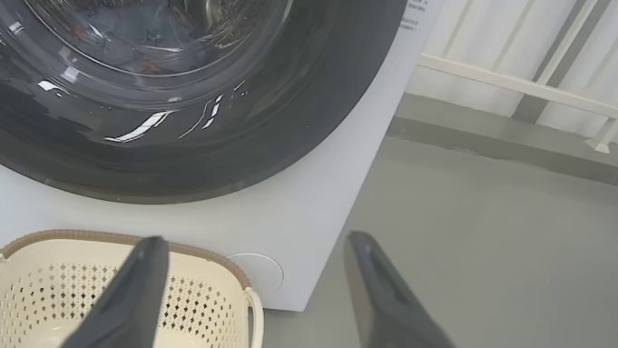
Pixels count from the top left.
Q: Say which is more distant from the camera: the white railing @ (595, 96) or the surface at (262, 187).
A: The white railing @ (595, 96).
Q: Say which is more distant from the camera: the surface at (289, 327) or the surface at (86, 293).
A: The surface at (289, 327).
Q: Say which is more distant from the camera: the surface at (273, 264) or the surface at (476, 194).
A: The surface at (476, 194).
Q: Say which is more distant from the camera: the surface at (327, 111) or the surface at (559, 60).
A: The surface at (559, 60).
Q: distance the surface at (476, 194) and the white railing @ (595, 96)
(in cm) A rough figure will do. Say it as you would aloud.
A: Seventy-five centimetres.
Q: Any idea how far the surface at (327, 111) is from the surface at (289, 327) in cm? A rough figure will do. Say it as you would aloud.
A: Thirty-seven centimetres.
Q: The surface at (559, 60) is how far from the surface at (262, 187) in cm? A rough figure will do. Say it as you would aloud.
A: One hundred thirty-seven centimetres.
